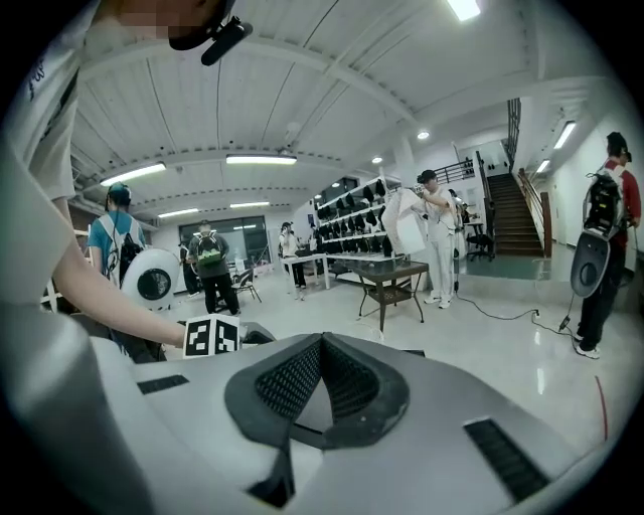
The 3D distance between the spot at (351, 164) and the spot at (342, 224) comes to 1.48 metres.
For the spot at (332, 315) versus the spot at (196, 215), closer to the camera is the spot at (332, 315).
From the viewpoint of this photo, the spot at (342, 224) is 3.01 metres away.
